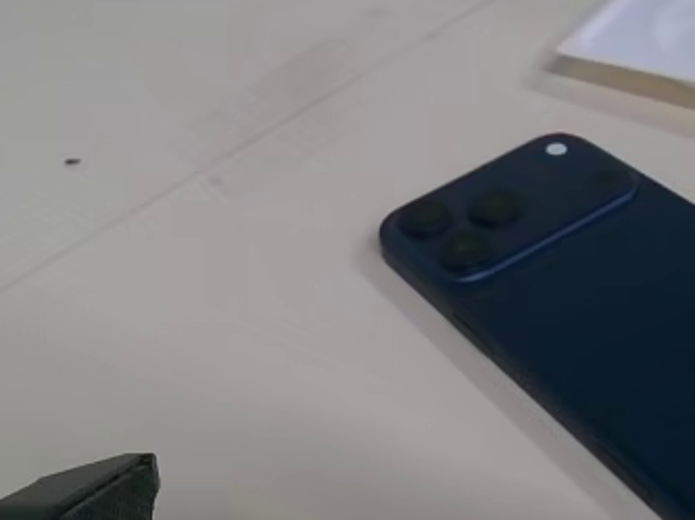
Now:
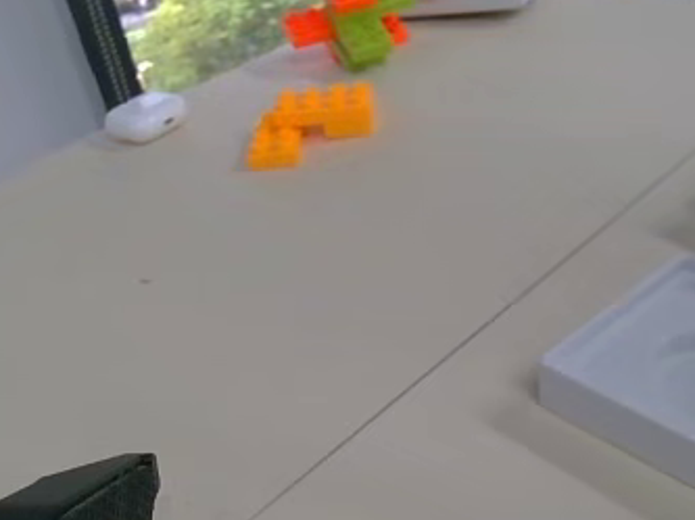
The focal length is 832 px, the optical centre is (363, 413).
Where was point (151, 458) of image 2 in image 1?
on the gripper
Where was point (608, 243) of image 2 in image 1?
out of view
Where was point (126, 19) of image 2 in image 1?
out of view
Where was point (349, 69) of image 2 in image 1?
out of view
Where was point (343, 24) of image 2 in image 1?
out of view
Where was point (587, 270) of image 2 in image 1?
out of view
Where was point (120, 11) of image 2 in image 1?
out of view
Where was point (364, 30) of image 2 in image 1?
out of view
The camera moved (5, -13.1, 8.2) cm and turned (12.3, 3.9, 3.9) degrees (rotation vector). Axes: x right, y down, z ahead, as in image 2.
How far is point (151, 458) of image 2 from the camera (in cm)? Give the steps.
Match in image 1: it moves with the camera, so can't triangulate
Estimated depth ≈ 10.3 cm
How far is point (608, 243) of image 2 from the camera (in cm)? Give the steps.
Match in image 1: out of view, so can't triangulate
Estimated depth ≈ 38.0 cm
